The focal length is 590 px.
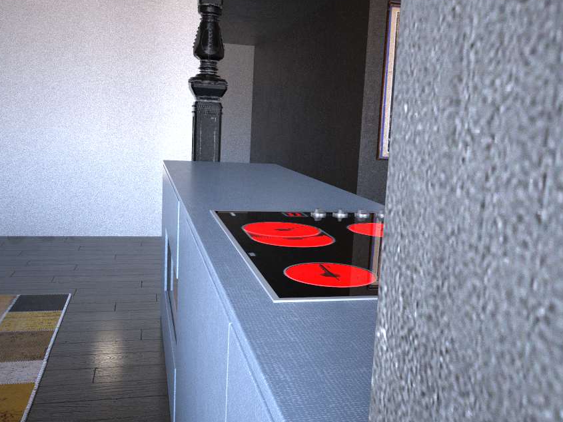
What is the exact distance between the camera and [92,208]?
5147mm

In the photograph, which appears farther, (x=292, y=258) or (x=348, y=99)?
(x=348, y=99)

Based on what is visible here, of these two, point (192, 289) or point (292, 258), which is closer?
point (292, 258)

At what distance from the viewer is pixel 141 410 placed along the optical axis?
86.0 inches

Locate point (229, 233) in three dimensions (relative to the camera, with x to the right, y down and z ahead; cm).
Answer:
(-11, 5, 122)

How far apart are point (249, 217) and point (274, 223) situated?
0.29 ft

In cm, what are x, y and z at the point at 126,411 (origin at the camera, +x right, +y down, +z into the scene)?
(-56, 73, 217)

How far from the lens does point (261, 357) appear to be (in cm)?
60

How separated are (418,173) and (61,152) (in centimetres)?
518

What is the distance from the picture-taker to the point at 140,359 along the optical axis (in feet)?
8.67

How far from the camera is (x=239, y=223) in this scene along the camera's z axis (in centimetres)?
134

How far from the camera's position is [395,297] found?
0.24 m

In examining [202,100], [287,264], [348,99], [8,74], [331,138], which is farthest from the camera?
[331,138]

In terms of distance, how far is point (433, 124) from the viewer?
21cm

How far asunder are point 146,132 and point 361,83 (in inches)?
80.4

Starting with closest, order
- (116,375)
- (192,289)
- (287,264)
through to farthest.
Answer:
(287,264) < (192,289) < (116,375)

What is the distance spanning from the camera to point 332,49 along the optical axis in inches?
255

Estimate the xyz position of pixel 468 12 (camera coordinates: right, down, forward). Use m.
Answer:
(0.06, -0.06, 0.19)

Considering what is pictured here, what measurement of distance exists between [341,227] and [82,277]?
296 cm

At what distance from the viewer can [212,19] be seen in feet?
10.7

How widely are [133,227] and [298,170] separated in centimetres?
306

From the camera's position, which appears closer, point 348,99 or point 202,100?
point 202,100

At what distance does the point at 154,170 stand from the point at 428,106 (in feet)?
16.9
